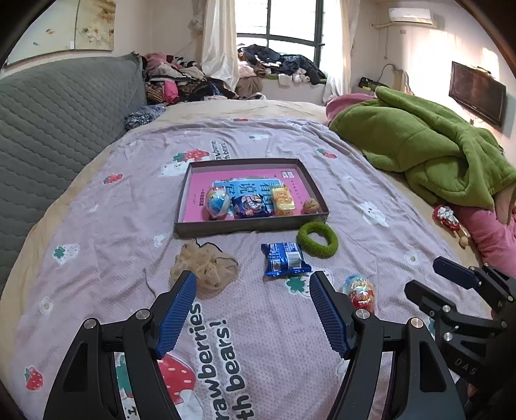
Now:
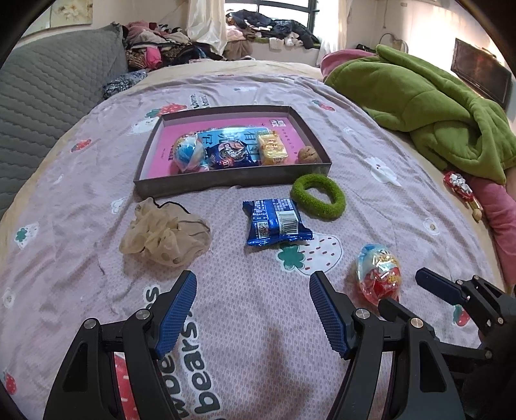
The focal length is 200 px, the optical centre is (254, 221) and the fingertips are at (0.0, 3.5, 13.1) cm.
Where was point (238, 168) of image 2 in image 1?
[258, 218]
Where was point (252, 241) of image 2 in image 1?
[268, 272]
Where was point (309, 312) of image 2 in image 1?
[307, 321]
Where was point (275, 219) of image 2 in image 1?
[285, 258]
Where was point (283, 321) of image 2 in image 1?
[289, 326]
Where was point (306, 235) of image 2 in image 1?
[307, 269]
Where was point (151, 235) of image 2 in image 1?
[199, 267]
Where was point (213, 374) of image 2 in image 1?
[240, 362]
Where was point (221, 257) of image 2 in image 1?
[247, 284]
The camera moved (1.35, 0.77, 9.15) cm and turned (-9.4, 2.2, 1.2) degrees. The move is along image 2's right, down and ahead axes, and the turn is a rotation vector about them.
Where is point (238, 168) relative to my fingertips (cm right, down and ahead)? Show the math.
Same point in image 1: (258, 218)
Lens distortion: too large to triangulate
Estimated depth: about 26.1 cm
Right of the camera = (x - centre x) * depth / focal length = (238 - 254) * 26.1 / 200 = -2.1 cm
Down from the camera = (y - centre y) * depth / focal length = (168 - 221) * 26.1 / 200 = -6.9 cm
Offset = (right, down, depth) - fingertips = (-2.1, -6.9, 26.1) - (0.0, 3.5, 13.1) = (-2.1, -10.4, 13.0) cm
Would closing now pinch that exact spot? no
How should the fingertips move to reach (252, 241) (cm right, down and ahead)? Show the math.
Same point in image 1: (268, 272)
Lens distortion: small
With the camera's turn undone = (268, 272) rotated by (9.4, -2.2, -1.2) degrees = (261, 238)
Shift in x = 261 - 252 = 9 px, too small to triangulate
Estimated depth: about 20.6 cm
Right of the camera = (x - centre x) * depth / focal length = (252 - 254) * 20.6 / 200 = -0.2 cm
Down from the camera = (y - centre y) * depth / focal length = (241 - 221) * 20.6 / 200 = 2.1 cm
Offset = (right, down, depth) - fingertips = (-0.2, 2.1, 20.6) - (0.0, 3.5, 13.1) = (-0.2, -1.4, 7.5) cm
Would closing now pinch that exact spot? no
